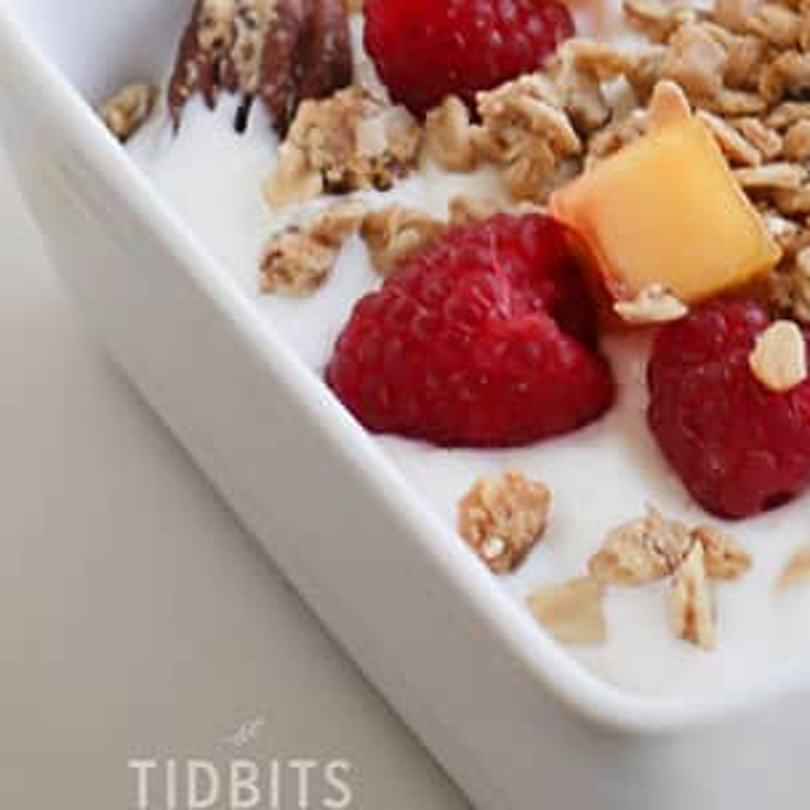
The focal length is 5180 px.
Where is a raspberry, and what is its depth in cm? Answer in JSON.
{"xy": [478, 342], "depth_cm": 42.0}
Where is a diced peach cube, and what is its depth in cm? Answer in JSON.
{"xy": [667, 211], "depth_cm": 43.1}
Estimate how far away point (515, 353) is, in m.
0.42
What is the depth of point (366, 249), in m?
0.44
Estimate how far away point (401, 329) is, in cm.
42.2
